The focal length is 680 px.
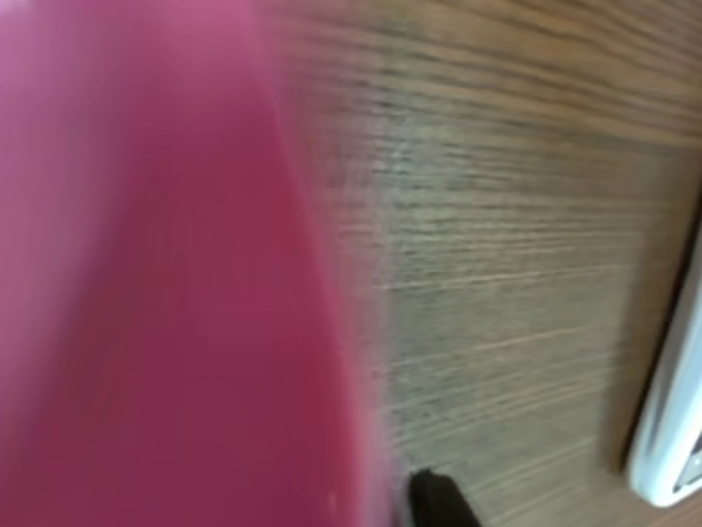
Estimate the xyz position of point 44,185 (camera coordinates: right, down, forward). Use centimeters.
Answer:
(-3.3, -0.9, 7.7)

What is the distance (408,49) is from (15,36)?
0.05 metres

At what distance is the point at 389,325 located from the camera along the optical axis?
0.12 m

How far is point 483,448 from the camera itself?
0.482 ft

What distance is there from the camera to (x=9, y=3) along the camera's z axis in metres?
0.07

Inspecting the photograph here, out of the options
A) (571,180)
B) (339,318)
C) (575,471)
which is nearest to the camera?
(339,318)

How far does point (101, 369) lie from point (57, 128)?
29 millimetres

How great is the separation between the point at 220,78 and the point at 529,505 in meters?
0.13

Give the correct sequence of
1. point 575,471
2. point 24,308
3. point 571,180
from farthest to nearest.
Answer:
1. point 575,471
2. point 571,180
3. point 24,308

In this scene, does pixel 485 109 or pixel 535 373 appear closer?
pixel 485 109

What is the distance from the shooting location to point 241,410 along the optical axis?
0.10m

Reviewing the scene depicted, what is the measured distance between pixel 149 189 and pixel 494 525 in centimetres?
11.9

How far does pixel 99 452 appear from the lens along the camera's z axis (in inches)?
3.46

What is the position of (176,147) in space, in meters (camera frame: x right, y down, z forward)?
(-0.021, -0.014, 0.084)

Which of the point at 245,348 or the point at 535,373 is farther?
the point at 535,373

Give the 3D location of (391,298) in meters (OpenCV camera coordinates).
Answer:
(0.007, 0.006, 0.116)

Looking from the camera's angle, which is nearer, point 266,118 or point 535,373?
point 266,118

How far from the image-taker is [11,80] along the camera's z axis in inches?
2.85

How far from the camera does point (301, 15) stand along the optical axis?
90mm

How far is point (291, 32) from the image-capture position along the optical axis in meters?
0.09

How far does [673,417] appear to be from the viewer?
17.5 centimetres

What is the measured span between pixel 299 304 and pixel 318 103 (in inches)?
1.16
